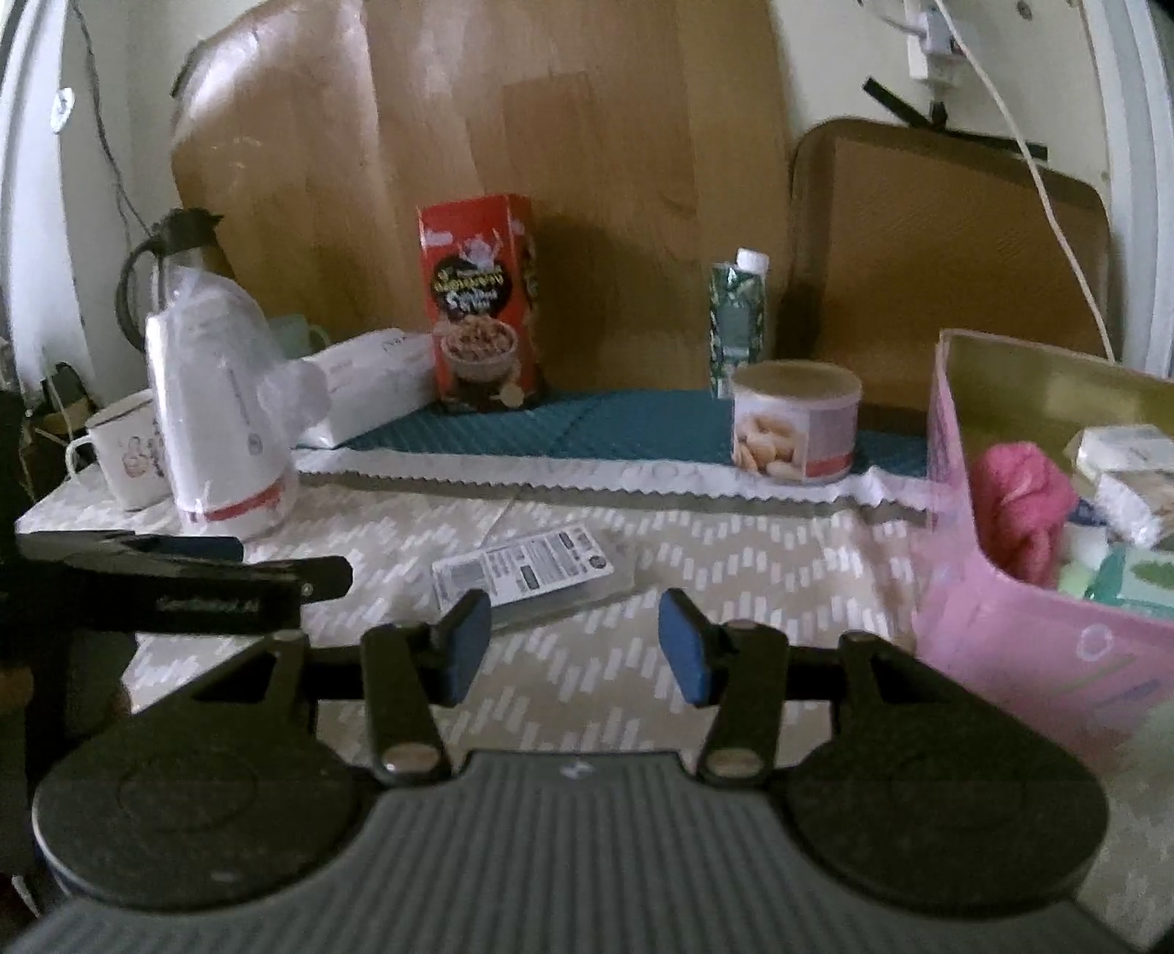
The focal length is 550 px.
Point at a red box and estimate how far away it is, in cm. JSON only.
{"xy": [475, 243], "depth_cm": 41.1}
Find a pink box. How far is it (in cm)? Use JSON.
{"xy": [972, 637], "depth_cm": 12.0}
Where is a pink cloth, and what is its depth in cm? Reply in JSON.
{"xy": [1025, 498], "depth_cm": 16.4}
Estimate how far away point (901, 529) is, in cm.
23.6
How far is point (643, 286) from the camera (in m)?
0.498
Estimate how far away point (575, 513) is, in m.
0.293
